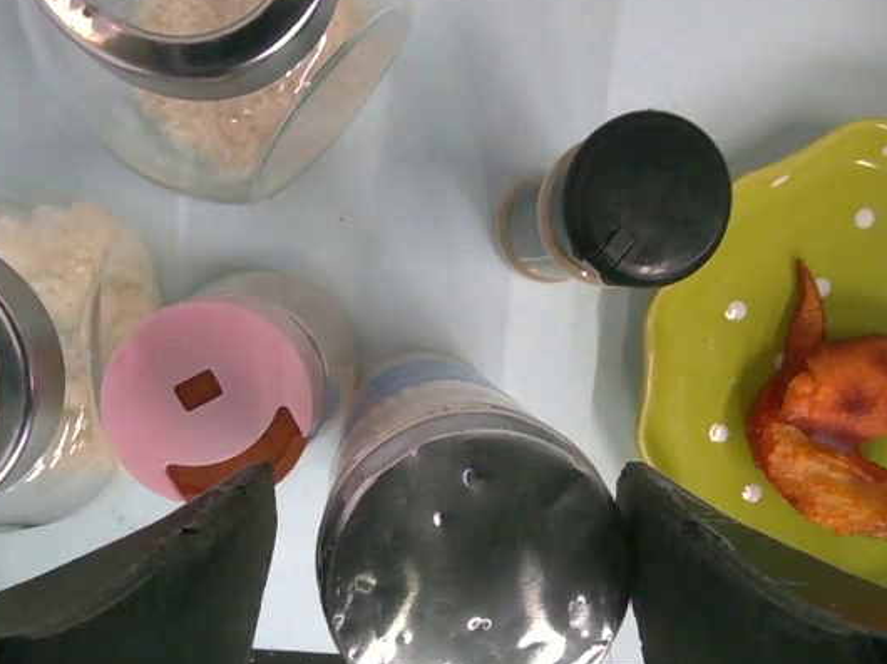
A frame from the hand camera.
Is the list [the bead-filled jar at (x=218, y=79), the lid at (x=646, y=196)] already sorted by image x from smallest to largest, with x growing rightward? Format: JSON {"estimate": "yes"}
If the bead-filled jar were packed so it is in the same image column as the lid, would that mean pushing it right? Format: JSON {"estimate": "yes"}
